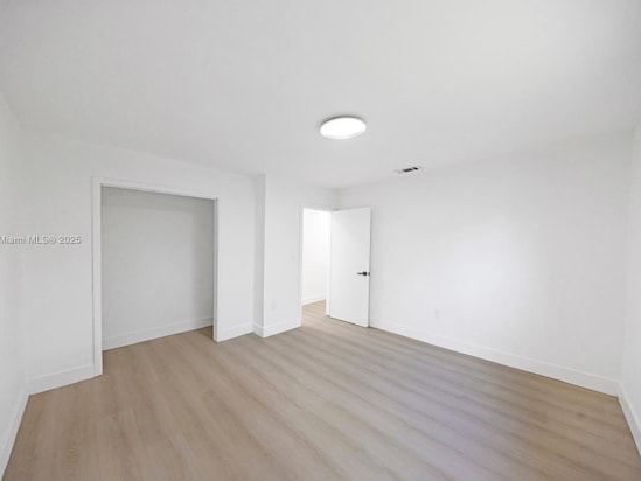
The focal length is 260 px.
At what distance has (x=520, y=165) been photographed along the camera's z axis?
123 inches

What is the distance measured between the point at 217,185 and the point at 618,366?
4855 millimetres

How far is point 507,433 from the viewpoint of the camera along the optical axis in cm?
209

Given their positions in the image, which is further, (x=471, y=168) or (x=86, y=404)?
(x=471, y=168)

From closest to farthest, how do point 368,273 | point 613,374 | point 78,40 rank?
point 78,40 < point 613,374 < point 368,273

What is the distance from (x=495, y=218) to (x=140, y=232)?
478 centimetres

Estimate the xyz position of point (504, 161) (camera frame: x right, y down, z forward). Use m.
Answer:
(2.19, -0.95, 3.24)

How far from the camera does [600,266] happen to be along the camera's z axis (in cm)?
273

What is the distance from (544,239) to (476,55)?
2.44m

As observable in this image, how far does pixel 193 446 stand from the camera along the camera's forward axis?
179 cm

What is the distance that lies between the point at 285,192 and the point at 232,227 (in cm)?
101

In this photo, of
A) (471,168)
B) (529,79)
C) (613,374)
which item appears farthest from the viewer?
(471,168)

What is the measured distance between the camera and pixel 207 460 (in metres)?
1.69

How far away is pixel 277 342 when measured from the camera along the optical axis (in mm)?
3689

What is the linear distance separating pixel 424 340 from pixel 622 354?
1.88m

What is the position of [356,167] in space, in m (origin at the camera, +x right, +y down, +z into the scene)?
(0.47, -1.00, 3.56)

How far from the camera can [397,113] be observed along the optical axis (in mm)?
2075

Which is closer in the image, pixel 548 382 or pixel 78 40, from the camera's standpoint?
pixel 78 40

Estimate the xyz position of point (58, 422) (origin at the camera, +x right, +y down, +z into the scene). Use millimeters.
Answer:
(-2128, 1469, 1930)

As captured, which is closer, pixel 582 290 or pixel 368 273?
pixel 582 290

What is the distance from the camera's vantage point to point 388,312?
4.32 metres

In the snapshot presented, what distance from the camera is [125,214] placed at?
343 cm

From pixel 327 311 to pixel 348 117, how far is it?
152 inches
